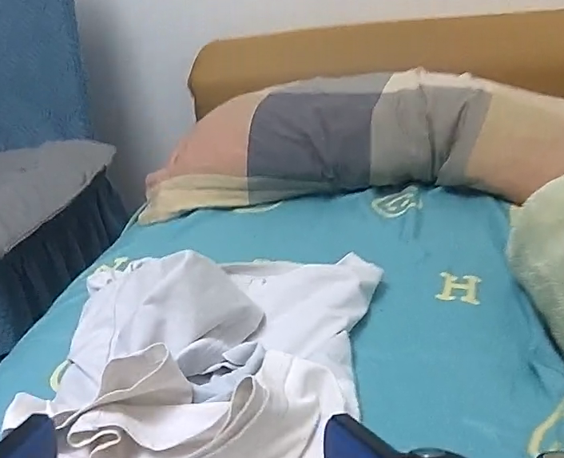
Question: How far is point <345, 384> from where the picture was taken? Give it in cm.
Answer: roughly 41.5 cm

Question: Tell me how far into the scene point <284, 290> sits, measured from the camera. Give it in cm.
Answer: roughly 52.2 cm

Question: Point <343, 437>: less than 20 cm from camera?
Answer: yes

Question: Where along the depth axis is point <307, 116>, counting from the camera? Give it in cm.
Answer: roughly 78.0 cm

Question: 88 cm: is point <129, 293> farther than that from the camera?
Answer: no

